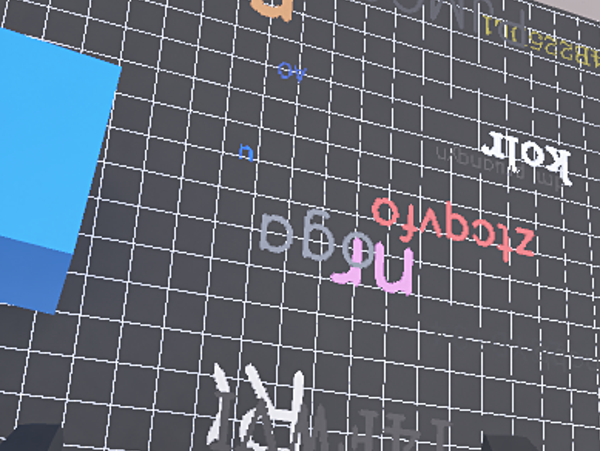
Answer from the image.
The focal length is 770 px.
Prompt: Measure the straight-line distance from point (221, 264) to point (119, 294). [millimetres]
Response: Approximately 28 millimeters.

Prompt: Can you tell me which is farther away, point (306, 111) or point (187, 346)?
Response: Point (306, 111).

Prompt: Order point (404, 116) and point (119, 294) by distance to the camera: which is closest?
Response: Point (119, 294).

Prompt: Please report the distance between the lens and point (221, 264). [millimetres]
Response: Approximately 198 millimeters.

